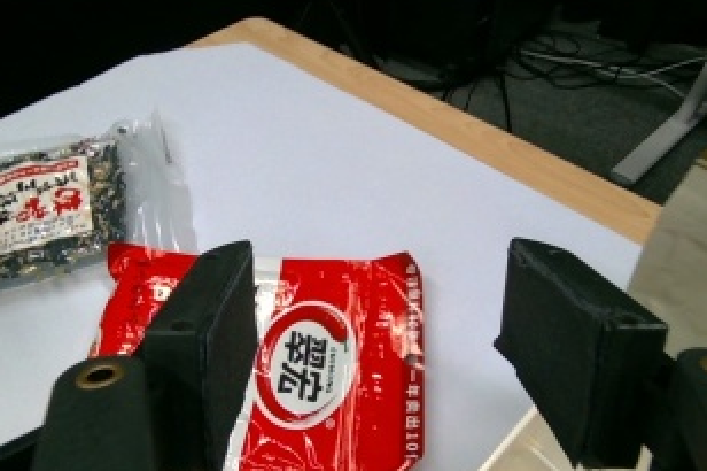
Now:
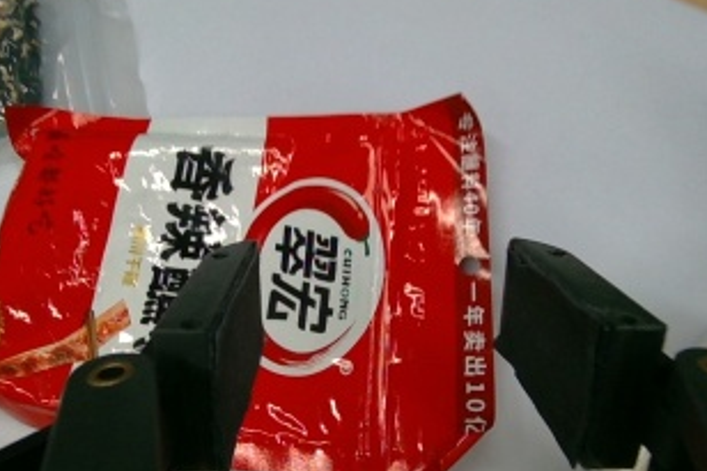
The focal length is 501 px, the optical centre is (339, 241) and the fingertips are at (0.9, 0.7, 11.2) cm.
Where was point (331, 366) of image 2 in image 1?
[320, 423]
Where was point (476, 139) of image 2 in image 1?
[417, 280]
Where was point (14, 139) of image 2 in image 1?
[110, 264]
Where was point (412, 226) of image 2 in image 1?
[375, 333]
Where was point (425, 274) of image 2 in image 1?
[382, 364]
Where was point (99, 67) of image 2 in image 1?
[167, 219]
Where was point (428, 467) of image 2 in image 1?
out of view
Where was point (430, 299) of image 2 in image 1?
[384, 380]
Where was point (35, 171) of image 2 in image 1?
[128, 286]
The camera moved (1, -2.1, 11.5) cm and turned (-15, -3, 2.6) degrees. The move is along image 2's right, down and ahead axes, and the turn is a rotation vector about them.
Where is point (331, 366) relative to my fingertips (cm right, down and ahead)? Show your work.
Same point in image 1: (320, 423)
Lens distortion: small
Without the rotation = (320, 423) rotated by (15, 3, -2.6) degrees = (352, 285)
Disparity in y = 285 - 366 = -81 px
Pixels from centre = 285 - 241 = 44 px
Depth = (focal length × move down - pixels from centre × move ahead) / disparity = (501 × (-2.1) - 44 × 11.5) / (-81) = (-1052.1 - 506) / (-81) = -1558.1 / (-81) = 19.2 cm
Right of the camera = (x - centre x) × depth / focal length = (331 - 339) × 19.2 / 501 = -0.3 cm
Down from the camera = (y - centre y) × depth / focal length = (366 - 241) × 19.2 / 501 = 4.8 cm
From the fingertips = (right, down, depth) - fingertips = (-0.3, 4.8, 19.2) - (0.9, 0.7, 11.2) = (-1.2, 4.1, 8.0) cm
If I closed now, would that point be between the fingertips? no
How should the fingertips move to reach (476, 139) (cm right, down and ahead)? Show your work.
Same point in image 1: (417, 280)
Lens distortion: small
Without the rotation = (417, 280) rotated by (15, 3, -2.6) degrees = (444, 143)
Disparity in x = 444 - 476 = -32 px
Pixels from centre = 444 - 339 = 105 px
Depth = (focal length × move right - pixels from centre × move ahead) / disparity = (501 × 1 - 105 × 11.5) / (-32) = (501 - 1207.5) / (-32) = -706.5 / (-32) = 22.1 cm
Right of the camera = (x - centre x) × depth / focal length = (476 - 339) × 22.1 / 501 = 6.0 cm
Down from the camera = (y - centre y) × depth / focal length = (139 - 241) × 22.1 / 501 = -4.5 cm
From the fingertips = (right, down, depth) - fingertips = (6.0, -4.5, 22.1) - (0.9, 0.7, 11.2) = (5.1, -5.2, 10.9) cm
If I closed now, would that point be between the fingertips? no
